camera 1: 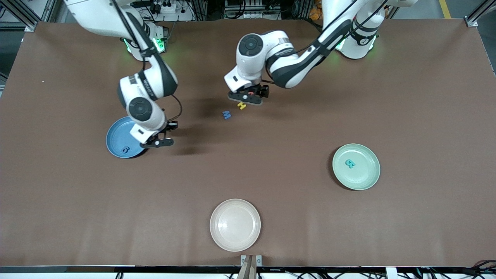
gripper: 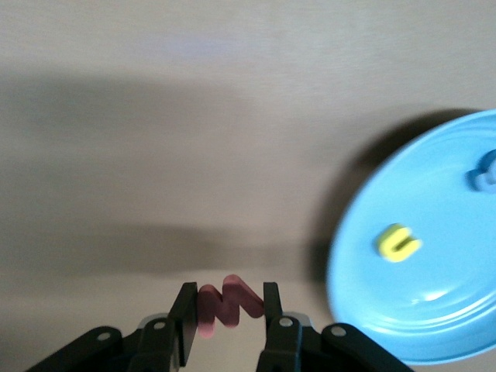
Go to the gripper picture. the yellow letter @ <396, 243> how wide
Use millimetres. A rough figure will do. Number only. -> 28
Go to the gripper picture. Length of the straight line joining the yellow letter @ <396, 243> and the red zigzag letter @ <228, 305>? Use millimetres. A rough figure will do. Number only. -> 132
